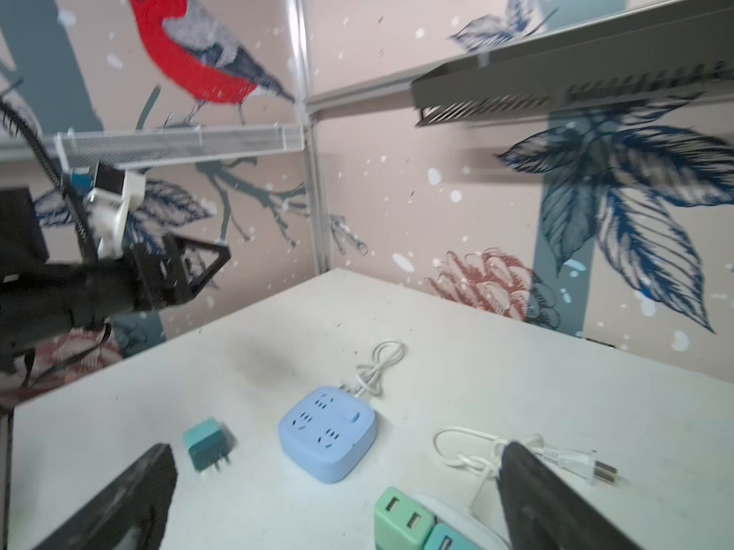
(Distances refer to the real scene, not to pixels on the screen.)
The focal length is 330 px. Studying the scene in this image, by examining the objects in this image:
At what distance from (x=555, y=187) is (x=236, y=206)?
0.651 metres

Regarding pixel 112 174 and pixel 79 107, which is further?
pixel 79 107

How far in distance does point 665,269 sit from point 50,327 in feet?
2.408

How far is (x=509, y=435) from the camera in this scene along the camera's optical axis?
40.0 centimetres

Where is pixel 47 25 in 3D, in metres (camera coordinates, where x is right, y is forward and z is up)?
(-0.518, 0.479, 0.379)

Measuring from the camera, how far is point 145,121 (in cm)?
59.8

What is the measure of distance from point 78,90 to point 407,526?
2.490ft

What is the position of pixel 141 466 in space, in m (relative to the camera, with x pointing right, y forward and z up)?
(-0.056, 0.077, -0.045)

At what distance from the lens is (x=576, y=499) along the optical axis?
7.5 cm

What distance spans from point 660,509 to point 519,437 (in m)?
0.117

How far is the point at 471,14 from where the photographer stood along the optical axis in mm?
565

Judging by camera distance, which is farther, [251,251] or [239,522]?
[251,251]

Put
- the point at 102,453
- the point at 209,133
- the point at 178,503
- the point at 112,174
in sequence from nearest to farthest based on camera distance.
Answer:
the point at 112,174, the point at 178,503, the point at 102,453, the point at 209,133

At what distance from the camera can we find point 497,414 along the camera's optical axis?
0.429m

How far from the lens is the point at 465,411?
0.434 meters

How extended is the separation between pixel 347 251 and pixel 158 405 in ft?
1.896

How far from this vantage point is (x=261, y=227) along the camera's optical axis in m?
0.822

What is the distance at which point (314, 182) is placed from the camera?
894 mm

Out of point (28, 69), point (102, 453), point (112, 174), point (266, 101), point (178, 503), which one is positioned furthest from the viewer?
point (266, 101)

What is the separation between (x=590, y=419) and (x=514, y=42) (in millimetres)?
488

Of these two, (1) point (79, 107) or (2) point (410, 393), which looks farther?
(1) point (79, 107)

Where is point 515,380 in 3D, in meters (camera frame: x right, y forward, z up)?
(0.206, 0.484, -0.138)

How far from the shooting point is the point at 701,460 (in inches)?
14.48
